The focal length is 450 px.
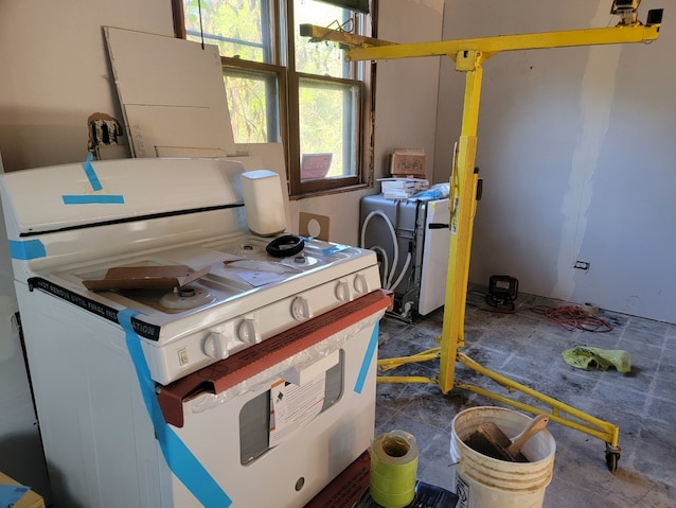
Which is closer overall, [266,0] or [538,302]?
[266,0]

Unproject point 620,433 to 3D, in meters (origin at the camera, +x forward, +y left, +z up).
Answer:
(2.29, -1.42, -0.90)

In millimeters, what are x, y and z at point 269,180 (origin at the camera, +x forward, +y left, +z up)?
(1689, 254, 272)

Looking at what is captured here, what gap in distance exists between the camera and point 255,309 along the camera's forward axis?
1.12 m

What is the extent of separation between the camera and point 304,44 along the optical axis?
2982mm

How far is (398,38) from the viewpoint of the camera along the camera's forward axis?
145 inches

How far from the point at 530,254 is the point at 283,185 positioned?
8.51ft

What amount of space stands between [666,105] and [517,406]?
262 cm

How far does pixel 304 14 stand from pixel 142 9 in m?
1.23

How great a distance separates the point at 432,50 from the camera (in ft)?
7.18

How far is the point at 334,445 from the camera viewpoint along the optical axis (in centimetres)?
149

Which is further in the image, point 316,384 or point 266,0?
point 266,0

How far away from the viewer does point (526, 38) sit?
77.3 inches

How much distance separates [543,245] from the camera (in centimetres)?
407

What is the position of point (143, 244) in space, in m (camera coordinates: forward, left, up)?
(1.49, 0.64, 0.03)

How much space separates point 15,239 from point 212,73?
1.26 meters

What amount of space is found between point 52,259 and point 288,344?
0.73 metres

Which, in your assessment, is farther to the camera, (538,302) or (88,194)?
(538,302)

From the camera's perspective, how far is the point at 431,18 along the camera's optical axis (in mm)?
4026

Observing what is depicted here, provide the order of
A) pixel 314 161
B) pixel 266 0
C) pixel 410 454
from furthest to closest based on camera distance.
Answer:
1. pixel 314 161
2. pixel 266 0
3. pixel 410 454

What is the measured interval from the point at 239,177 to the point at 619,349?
291 centimetres

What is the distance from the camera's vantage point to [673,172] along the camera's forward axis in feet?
11.2

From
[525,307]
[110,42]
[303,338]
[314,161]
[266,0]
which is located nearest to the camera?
[303,338]
